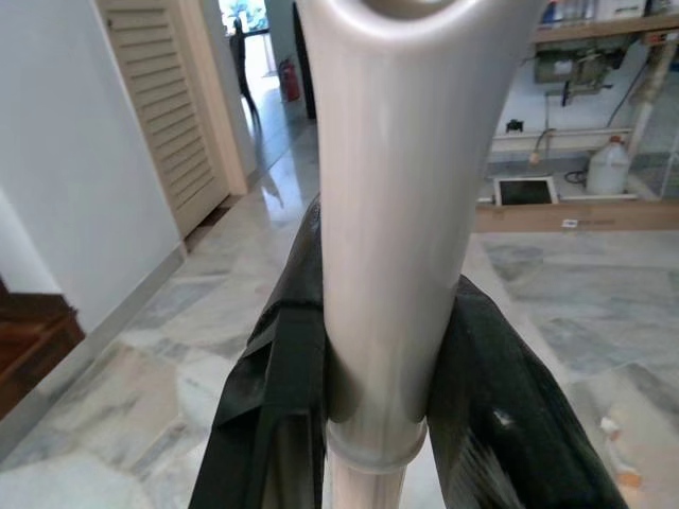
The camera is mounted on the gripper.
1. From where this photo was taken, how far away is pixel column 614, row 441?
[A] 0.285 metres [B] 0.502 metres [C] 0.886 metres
[C] 0.886 metres
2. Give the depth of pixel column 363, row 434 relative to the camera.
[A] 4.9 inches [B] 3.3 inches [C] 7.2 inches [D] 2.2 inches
[B] 3.3 inches
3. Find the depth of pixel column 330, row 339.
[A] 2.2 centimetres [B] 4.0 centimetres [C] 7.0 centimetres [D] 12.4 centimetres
[C] 7.0 centimetres
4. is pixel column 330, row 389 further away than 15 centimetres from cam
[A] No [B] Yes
[A] No
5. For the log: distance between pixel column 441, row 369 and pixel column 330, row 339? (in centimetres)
2.0 centimetres
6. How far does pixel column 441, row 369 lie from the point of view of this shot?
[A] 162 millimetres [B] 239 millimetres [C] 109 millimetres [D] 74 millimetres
[D] 74 millimetres
